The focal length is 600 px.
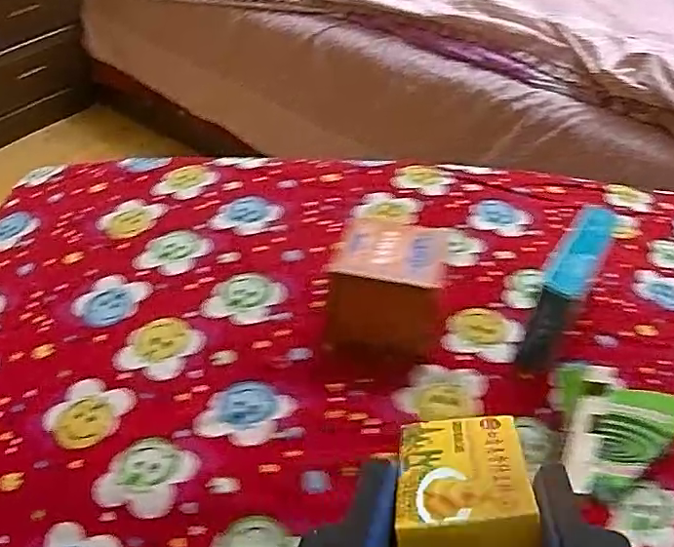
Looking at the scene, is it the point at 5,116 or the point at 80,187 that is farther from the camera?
the point at 5,116

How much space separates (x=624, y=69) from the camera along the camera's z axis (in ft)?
2.675

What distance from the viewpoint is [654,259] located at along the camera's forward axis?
0.359 meters

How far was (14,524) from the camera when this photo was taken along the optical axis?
201 mm

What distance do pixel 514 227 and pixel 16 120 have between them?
169.4cm

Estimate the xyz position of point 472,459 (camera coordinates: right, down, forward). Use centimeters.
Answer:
(2.7, 3.9, 11.7)

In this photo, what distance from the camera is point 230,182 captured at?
396mm

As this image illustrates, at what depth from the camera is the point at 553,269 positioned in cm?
26.0

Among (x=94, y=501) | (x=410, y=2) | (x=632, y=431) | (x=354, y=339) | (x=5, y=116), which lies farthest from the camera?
(x=5, y=116)

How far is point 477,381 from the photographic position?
269mm

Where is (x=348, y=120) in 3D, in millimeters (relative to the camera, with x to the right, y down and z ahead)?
(15, -290, 1118)

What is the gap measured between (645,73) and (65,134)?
5.056 feet

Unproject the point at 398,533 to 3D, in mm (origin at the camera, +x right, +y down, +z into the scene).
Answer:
(10, 46, 100)

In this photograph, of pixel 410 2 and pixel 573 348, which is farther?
pixel 410 2

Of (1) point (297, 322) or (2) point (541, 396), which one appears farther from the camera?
(1) point (297, 322)

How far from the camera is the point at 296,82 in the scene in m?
1.166

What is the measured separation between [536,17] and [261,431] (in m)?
0.932

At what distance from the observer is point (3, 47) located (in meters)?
1.442

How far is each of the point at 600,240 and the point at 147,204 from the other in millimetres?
273

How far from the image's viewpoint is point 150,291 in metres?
0.312

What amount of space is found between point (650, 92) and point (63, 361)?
2.782 feet

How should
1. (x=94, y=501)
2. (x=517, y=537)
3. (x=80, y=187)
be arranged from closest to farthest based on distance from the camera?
(x=517, y=537) < (x=94, y=501) < (x=80, y=187)

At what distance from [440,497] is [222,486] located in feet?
0.450
